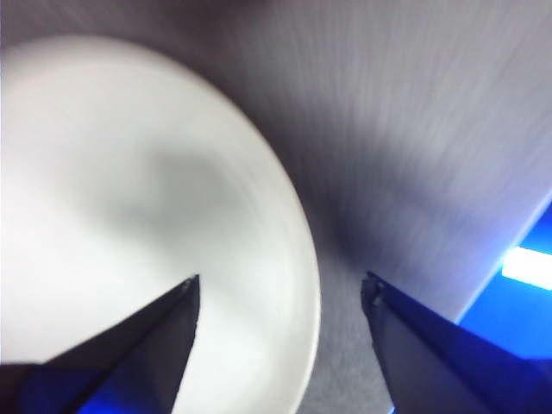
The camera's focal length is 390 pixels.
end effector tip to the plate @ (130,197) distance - 8.1 centimetres.
